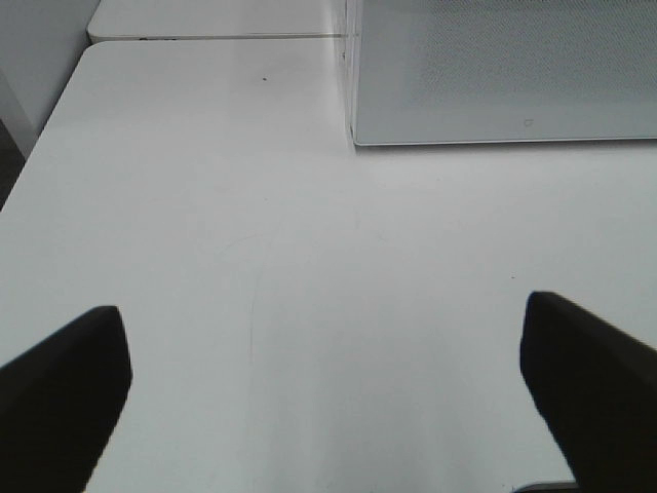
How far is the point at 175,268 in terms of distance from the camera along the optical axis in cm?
43.4

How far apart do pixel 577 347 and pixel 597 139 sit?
1.617 ft

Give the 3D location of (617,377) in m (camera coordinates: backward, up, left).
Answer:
(-0.088, -0.026, -0.050)

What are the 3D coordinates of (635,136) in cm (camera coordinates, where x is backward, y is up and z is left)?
(-52.0, 9.0, -31.4)

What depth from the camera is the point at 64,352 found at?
0.095 metres

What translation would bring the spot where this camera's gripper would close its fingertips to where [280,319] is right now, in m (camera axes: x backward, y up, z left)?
(-0.278, -0.044, 0.036)

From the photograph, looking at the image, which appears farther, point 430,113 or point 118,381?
point 430,113

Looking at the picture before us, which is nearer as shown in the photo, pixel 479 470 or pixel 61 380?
pixel 61 380

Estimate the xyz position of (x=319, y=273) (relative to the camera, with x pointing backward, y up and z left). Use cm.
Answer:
(-42.9, -4.2, 0.6)

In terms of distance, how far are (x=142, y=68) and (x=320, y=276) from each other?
39.8 cm

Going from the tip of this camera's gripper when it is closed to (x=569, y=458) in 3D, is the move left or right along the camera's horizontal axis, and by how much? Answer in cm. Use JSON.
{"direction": "right", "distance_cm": 5.0}

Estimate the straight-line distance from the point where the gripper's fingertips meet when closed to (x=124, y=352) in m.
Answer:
0.048

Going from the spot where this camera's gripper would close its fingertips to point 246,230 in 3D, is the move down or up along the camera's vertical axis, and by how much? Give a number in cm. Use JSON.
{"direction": "up", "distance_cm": 2.6}

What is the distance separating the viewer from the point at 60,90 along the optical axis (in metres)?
0.622

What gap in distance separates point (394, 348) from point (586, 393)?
0.291 metres

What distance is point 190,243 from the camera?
0.452 meters

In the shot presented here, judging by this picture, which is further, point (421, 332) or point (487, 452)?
point (421, 332)

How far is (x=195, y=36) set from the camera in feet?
2.280

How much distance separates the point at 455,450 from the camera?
1.091 ft

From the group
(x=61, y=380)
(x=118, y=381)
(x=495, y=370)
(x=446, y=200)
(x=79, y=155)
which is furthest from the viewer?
(x=79, y=155)

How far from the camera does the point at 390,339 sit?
38.7 centimetres

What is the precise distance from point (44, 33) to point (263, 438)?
1.718 feet

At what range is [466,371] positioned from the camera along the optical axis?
36.9cm

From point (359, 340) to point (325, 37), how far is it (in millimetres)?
459

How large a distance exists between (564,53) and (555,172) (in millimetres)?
115

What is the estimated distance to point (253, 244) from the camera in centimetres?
45.1

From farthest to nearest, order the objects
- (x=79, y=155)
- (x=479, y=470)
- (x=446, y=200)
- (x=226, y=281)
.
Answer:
(x=79, y=155) > (x=446, y=200) > (x=226, y=281) > (x=479, y=470)
